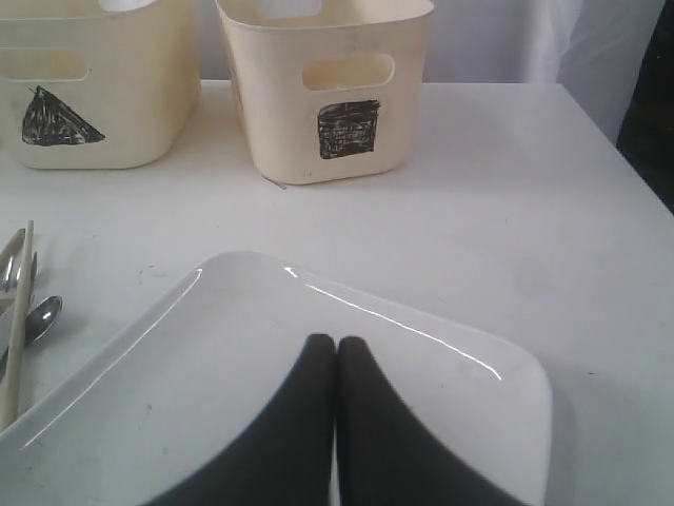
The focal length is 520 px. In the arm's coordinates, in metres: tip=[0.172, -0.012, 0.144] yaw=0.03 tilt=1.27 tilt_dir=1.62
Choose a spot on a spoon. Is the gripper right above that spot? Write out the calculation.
Spoon: pixel (39, 317)
Spot straight below the gripper: below the image
Offset right in the image ≈ -0.212 m
Offset up in the image ≈ 0.176 m
Image right, in the arm's axes = (cos(yaw), sin(yaw)) = (cos(0.03), sin(0.03)) = (1.000, 0.030)
Image up, in the arm's axes = (-sin(yaw), cos(yaw)) = (-0.030, 1.000)
Move = offset right × image right + offset up × image up = -0.212 × (1.000, 0.030) + 0.176 × (-0.030, 1.000) = (-0.217, 0.170) m
Target = tip + move = (0.172, -0.012) + (-0.217, 0.170) = (-0.045, 0.158) m
Distance to move = √((-0.217)² + 0.170²) = 0.276 m
Lined up (within 0.02 m)? 0.276 ≥ 0.02, so no
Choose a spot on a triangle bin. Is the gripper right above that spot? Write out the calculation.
Triangle bin: pixel (100, 95)
Spot straight below the gripper: below the image
Offset right in the image ≈ -0.212 m
Offset up in the image ≈ 0.371 m
Image right, in the arm's axes = (cos(yaw), sin(yaw)) = (cos(0.03), sin(0.03)) = (1.000, 0.030)
Image up, in the arm's axes = (-sin(yaw), cos(yaw)) = (-0.030, 1.000)
Move = offset right × image right + offset up × image up = -0.212 × (1.000, 0.030) + 0.371 × (-0.030, 1.000) = (-0.223, 0.365) m
Target = tip + move = (0.172, -0.012) + (-0.223, 0.365) = (-0.051, 0.353) m
Distance to move = √((-0.223)² + 0.365²) = 0.428 m
Lined up (within 0.02 m)? 0.428 ≥ 0.02, so no
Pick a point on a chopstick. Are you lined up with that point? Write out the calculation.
Chopstick: pixel (18, 328)
Spot straight below the gripper: below the image
Offset right in the image ≈ -0.220 m
Offset up in the image ≈ 0.166 m
Image right, in the arm's axes = (cos(yaw), sin(yaw)) = (cos(0.03), sin(0.03)) = (1.000, 0.030)
Image up, in the arm's axes = (-sin(yaw), cos(yaw)) = (-0.030, 1.000)
Move = offset right × image right + offset up × image up = -0.220 × (1.000, 0.030) + 0.166 × (-0.030, 1.000) = (-0.225, 0.159) m
Target = tip + move = (0.172, -0.012) + (-0.225, 0.159) = (-0.053, 0.147) m
Distance to move = √((-0.225)² + 0.159²) = 0.276 m
Lined up (within 0.02 m)? 0.276 ≥ 0.02, so no
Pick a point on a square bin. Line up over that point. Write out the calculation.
Square bin: pixel (325, 89)
Spot straight below the gripper: below the image
Offset right in the image ≈ -0.012 m
Offset up in the image ≈ 0.373 m
Image right, in the arm's axes = (cos(yaw), sin(yaw)) = (cos(0.03), sin(0.03)) = (1.000, 0.030)
Image up, in the arm's axes = (-sin(yaw), cos(yaw)) = (-0.030, 1.000)
Move = offset right × image right + offset up × image up = -0.012 × (1.000, 0.030) + 0.373 × (-0.030, 1.000) = (-0.023, 0.373) m
Target = tip + move = (0.172, -0.012) + (-0.023, 0.373) = (0.149, 0.361) m
Distance to move = √((-0.023)² + 0.373²) = 0.374 m
Lined up to begin with (within 0.02 m)? 0.374 ≥ 0.02, so no
